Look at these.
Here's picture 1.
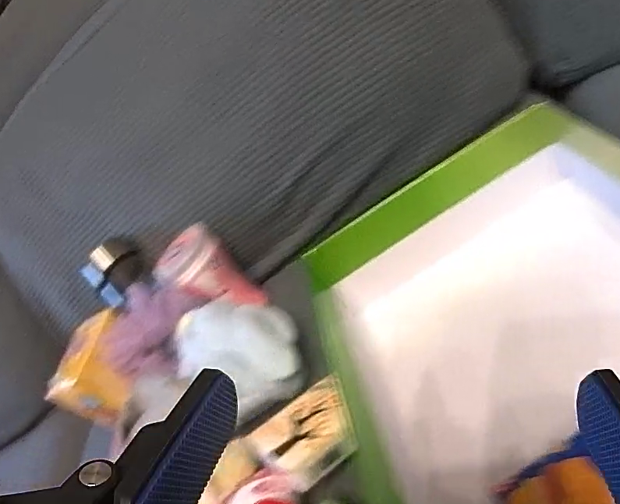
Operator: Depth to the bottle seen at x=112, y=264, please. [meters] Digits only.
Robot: 0.471
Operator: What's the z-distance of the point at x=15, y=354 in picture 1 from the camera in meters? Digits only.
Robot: 0.615
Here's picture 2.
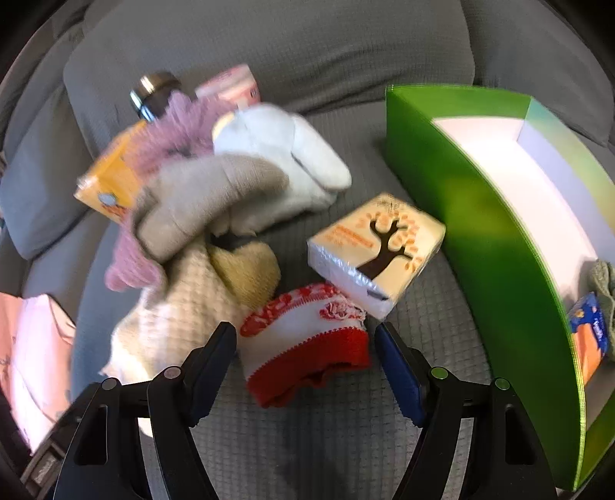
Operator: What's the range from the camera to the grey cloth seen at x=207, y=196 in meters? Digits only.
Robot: 0.092
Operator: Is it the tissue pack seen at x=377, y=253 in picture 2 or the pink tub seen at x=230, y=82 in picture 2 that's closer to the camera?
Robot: tissue pack
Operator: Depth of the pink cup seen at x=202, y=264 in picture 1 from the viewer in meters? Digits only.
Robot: 0.436
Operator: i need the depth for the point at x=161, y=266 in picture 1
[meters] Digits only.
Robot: 0.447
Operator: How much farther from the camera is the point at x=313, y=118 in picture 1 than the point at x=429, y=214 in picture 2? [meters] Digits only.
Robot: 0.277
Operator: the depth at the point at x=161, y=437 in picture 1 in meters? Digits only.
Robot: 0.087
